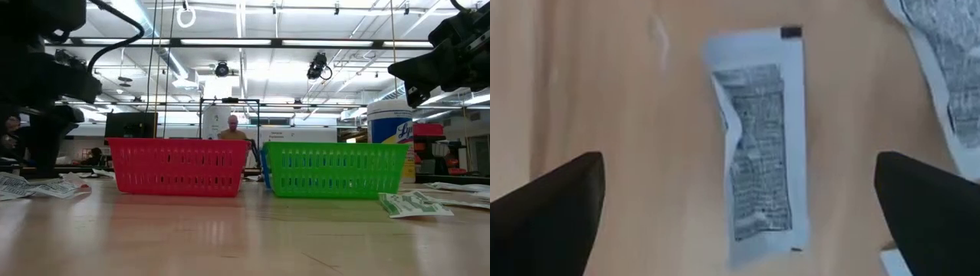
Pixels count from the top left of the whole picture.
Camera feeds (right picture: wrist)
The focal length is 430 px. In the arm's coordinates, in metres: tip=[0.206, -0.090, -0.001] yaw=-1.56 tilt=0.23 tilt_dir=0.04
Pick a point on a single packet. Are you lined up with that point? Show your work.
Single packet: at (758, 146)
Spot straight below the gripper: (742, 162)
Error right in the image ~ 0.004 m
Error up in the image ~ 0.005 m
Image right, in the arm's axes = (cos(yaw), sin(yaw)) = (cos(-1.56), sin(-1.56)) = (0.011, -1.000)
Image up, in the arm's axes = (-sin(yaw), cos(yaw)) = (1.000, 0.011)
Move = error right * image right + error up * image up = 0.004 * (0.011, -1.000) + 0.005 * (1.000, 0.011) = (0.005, -0.004) m
New position = tip + move = (0.206, -0.090) + (0.005, -0.004) = (0.211, -0.094) m
Length of the move = sqrt(0.005**2 + (-0.004)**2) = 0.006 m
Lined up (within 0.02 m)? 0.006 < 0.02, so yes
